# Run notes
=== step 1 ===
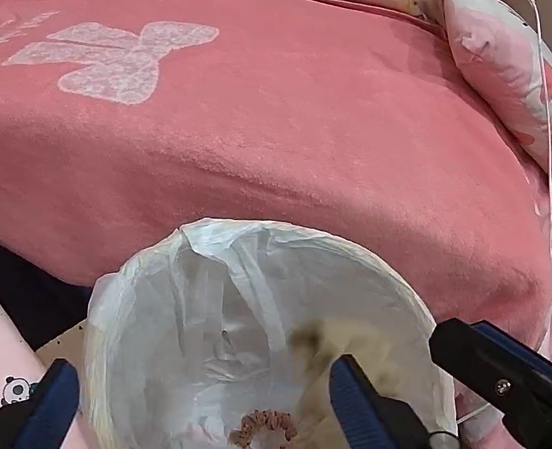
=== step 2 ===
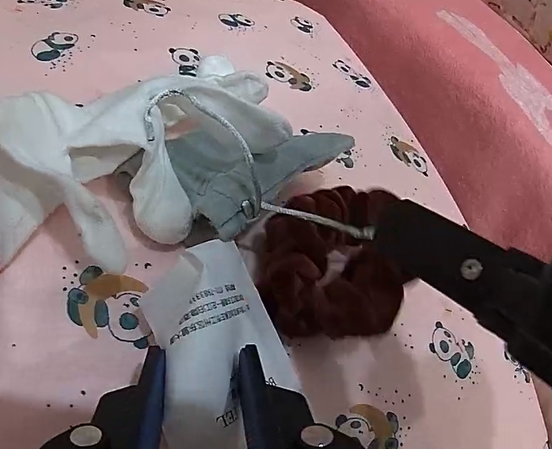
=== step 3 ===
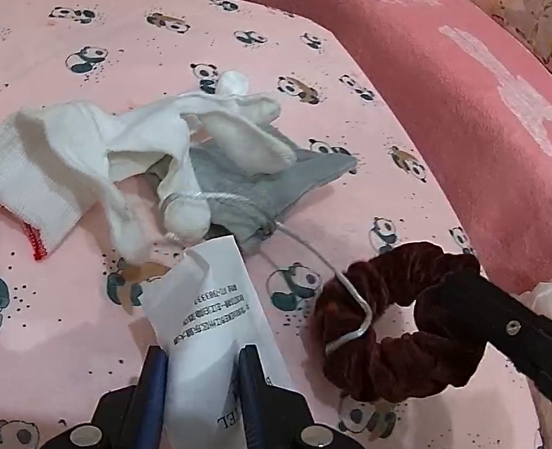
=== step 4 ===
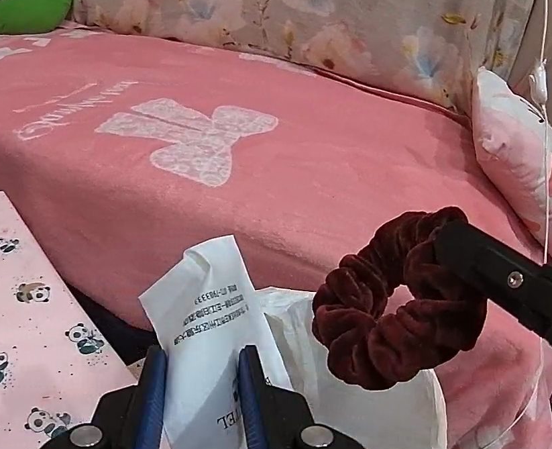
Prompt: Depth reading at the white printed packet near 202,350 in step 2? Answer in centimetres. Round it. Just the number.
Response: 12

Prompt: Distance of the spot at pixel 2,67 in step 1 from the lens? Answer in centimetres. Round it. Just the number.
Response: 38

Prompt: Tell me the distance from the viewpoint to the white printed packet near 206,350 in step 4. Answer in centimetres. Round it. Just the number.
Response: 12

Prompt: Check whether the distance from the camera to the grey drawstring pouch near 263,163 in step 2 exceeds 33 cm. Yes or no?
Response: no

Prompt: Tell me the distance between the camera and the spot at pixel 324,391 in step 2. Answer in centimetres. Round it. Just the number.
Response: 16

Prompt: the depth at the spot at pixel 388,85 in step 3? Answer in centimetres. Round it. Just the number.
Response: 46

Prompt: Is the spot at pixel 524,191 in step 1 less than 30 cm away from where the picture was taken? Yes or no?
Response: no

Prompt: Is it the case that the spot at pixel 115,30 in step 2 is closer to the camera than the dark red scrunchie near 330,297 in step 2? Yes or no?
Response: no

